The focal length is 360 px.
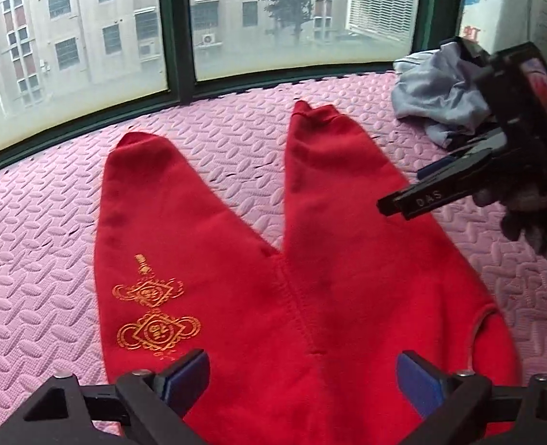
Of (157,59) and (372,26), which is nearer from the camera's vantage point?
(157,59)

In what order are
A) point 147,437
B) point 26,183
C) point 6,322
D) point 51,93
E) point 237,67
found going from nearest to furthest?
point 147,437, point 6,322, point 26,183, point 51,93, point 237,67

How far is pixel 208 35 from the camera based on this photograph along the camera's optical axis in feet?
2.070

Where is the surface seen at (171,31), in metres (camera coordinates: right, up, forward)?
(-0.188, 0.348, 0.567)

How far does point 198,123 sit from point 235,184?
0.195 metres

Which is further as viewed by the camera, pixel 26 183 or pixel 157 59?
pixel 157 59

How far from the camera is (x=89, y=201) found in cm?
40.6

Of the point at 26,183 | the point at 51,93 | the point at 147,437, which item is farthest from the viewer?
the point at 51,93

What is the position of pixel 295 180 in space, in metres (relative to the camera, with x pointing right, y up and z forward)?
(0.023, 0.044, 0.381)

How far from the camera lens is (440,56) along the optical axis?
0.556m

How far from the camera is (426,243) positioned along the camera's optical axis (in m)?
0.301

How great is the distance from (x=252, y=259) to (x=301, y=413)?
134 mm

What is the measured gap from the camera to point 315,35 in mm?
721

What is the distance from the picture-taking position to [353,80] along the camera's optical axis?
0.719m

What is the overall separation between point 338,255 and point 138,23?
1.883 feet

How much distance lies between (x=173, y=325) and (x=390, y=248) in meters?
0.193

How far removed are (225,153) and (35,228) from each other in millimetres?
265

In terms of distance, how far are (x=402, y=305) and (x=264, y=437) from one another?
142 millimetres

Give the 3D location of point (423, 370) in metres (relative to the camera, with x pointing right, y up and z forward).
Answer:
(0.049, -0.048, 0.103)

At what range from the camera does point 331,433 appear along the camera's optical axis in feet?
0.537

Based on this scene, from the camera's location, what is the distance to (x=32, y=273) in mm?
317

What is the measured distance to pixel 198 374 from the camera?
0.120 m

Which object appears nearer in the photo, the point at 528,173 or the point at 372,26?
the point at 528,173
